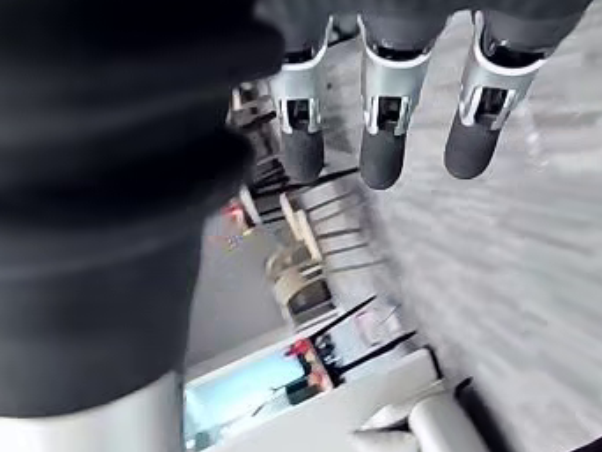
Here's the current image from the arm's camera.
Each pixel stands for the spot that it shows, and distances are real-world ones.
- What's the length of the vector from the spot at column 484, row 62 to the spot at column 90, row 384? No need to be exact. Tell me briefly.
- That's roughly 12cm.
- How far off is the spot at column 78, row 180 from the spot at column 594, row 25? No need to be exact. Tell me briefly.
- Estimated: 113cm.
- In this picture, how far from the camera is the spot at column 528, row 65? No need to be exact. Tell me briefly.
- Approximately 14cm.
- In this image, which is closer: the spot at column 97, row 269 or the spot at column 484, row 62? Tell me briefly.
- Should be the spot at column 97, row 269.
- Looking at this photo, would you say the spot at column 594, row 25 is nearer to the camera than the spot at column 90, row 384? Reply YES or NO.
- NO
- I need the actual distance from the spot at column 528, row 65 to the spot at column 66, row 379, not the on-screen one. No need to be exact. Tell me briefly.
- Just about 13cm.
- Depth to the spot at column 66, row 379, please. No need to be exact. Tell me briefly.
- Its depth is about 8cm.
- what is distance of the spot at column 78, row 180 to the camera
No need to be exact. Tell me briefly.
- About 6cm from the camera.
